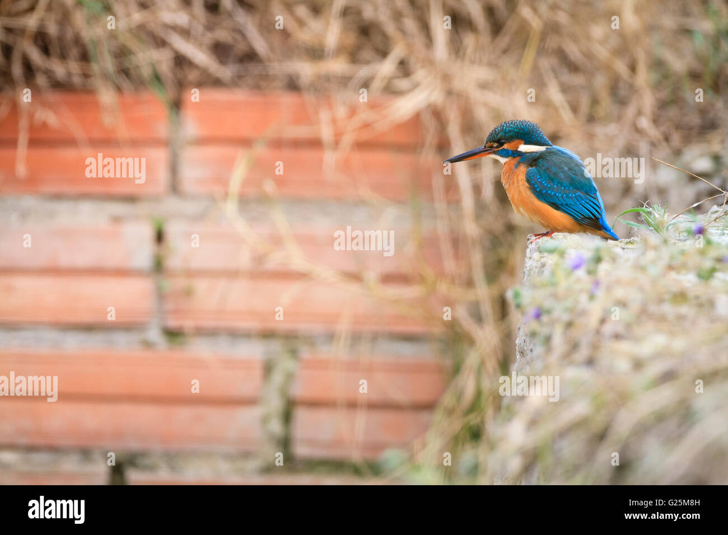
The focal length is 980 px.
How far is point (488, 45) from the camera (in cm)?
94.1
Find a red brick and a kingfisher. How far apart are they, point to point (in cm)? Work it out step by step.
Red brick: at (306, 241), depth ≈ 93.6 cm
Kingfisher: at (543, 179), depth ≈ 73.6 cm
Offset across the image ≈ 19.3 cm
Depth offset = 93.6 - 73.6 = 20.0 cm
Total distance = sqrt(offset across the image^2 + depth offset^2) = sqrt(19.3^2 + 20.0^2) = 27.8 cm
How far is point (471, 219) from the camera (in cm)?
93.1
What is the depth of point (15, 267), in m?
0.94
